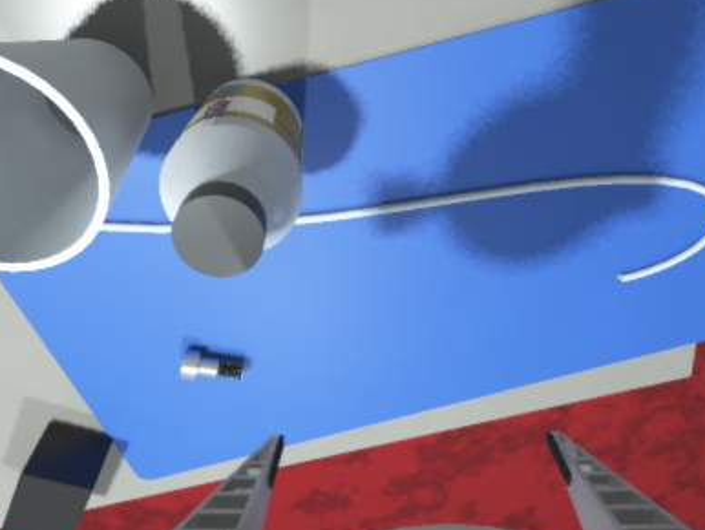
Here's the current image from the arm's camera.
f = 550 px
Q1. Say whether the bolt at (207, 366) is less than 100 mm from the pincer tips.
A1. nope

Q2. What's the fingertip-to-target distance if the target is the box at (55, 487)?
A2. About 275 mm straight-line.

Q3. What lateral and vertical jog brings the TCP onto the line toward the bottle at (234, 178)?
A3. 62 mm left and 83 mm up to line up with the bottle at (234, 178).

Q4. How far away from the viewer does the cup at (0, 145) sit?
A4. That's 232 mm.

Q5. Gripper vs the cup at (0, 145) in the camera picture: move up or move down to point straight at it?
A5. Up, in its own frame.

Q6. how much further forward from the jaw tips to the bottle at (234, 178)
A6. 31 mm forward.

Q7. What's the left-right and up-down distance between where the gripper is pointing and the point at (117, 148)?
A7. Correction is 107 mm left and 92 mm up.

